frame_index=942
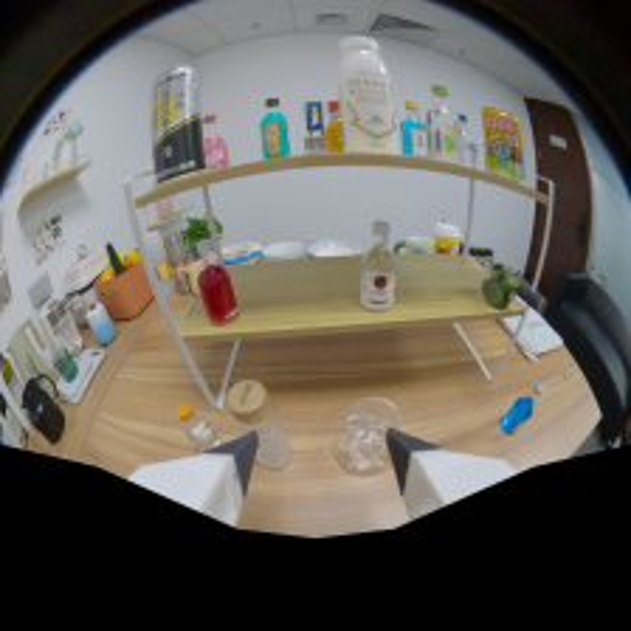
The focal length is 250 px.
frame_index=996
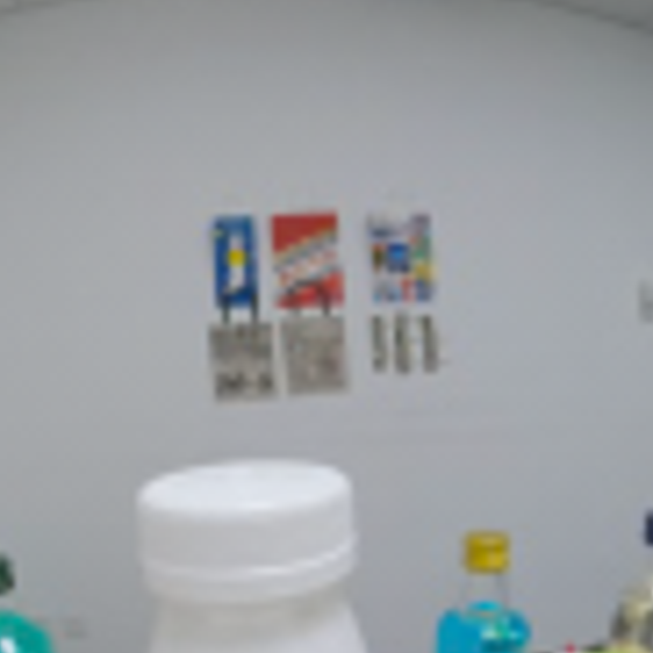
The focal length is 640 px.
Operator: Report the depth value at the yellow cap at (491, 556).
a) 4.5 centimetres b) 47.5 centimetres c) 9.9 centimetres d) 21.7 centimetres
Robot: d
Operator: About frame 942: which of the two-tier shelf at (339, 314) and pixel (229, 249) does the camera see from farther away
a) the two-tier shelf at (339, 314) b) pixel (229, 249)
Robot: b
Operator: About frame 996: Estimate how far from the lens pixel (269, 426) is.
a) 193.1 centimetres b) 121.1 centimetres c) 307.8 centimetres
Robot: a
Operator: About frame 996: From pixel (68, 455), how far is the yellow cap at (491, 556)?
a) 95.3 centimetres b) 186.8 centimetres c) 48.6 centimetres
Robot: b
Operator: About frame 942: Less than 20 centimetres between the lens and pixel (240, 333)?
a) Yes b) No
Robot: b
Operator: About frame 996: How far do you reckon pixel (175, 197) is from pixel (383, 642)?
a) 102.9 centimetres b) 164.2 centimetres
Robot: b
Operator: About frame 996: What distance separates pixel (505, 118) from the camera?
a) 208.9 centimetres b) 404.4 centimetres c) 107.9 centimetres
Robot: a
